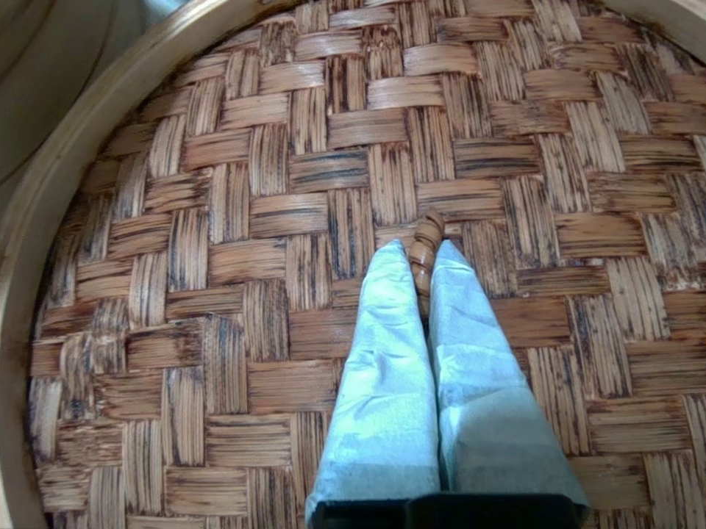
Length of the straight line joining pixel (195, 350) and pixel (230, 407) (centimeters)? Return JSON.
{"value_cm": 2.1}
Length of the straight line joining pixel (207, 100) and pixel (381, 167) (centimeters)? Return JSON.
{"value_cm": 7.4}
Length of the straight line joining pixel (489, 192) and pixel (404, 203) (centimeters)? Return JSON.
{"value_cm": 2.8}
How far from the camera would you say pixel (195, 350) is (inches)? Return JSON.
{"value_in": 5.9}
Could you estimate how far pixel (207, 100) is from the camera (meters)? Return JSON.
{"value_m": 0.183}
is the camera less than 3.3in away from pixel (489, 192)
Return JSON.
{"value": false}
